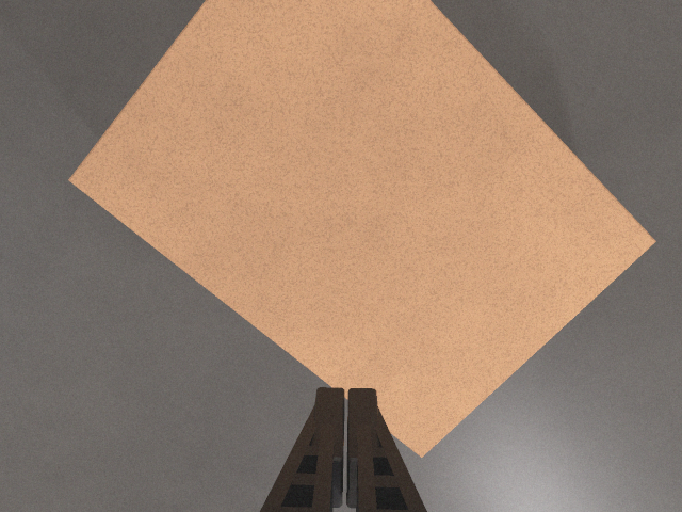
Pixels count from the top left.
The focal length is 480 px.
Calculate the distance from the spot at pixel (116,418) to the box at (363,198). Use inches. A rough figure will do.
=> 8 inches.
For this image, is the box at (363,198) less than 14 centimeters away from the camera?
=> No.
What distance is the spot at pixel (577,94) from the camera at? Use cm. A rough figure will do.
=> 25 centimeters.
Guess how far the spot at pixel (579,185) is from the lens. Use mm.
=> 204 millimeters.
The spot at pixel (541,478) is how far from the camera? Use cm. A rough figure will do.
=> 31 centimeters.
